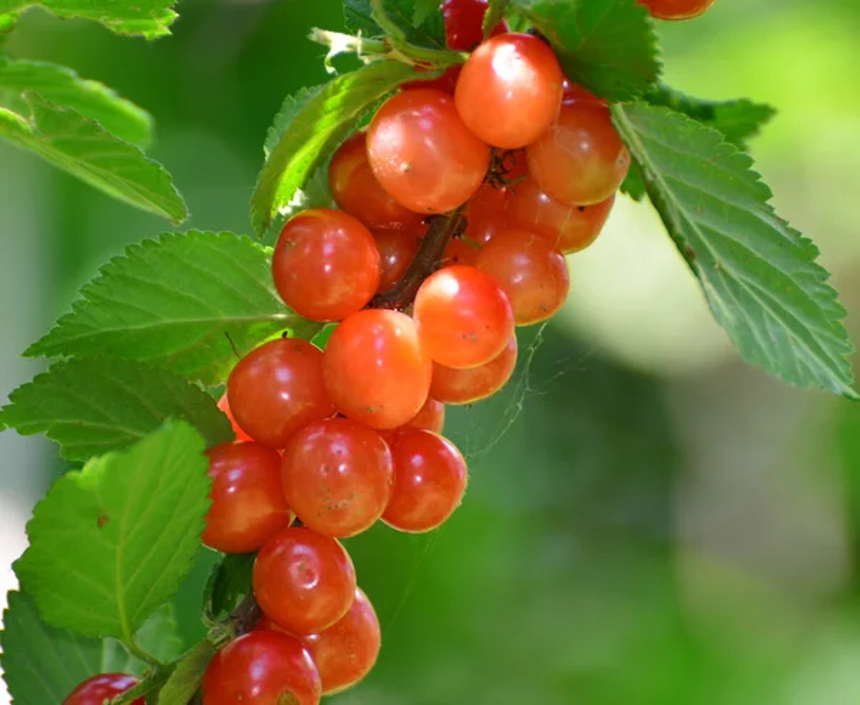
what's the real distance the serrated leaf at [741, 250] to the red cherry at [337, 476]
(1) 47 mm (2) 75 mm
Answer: (1) 47 mm
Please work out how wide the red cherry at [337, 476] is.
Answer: 12 mm
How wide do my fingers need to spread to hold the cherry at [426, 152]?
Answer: 13 mm
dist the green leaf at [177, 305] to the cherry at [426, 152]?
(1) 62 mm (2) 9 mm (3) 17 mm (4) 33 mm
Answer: (4) 33 mm
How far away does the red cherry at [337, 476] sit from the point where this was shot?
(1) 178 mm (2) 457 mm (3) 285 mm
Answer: (1) 178 mm
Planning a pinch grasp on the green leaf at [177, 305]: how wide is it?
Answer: 16 mm
